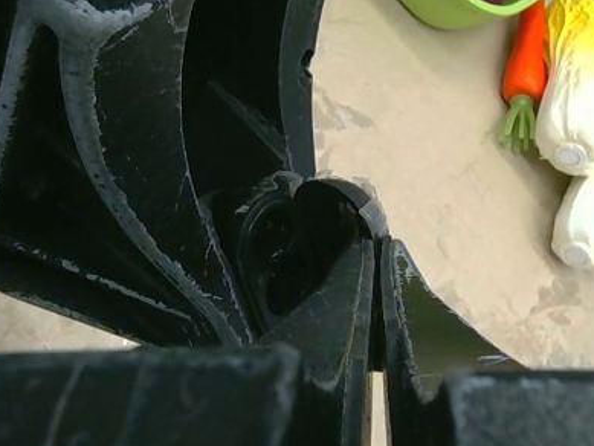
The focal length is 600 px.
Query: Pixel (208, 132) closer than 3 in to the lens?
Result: No.
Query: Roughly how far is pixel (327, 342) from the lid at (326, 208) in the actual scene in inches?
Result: 2.5
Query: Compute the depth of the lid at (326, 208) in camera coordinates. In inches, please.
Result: 5.6
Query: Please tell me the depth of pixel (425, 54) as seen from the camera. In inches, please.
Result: 21.6
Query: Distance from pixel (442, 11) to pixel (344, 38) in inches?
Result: 3.7
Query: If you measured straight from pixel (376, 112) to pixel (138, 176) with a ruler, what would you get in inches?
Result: 16.7
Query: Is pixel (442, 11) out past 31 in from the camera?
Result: No.
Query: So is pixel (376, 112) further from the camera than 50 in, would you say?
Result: No.
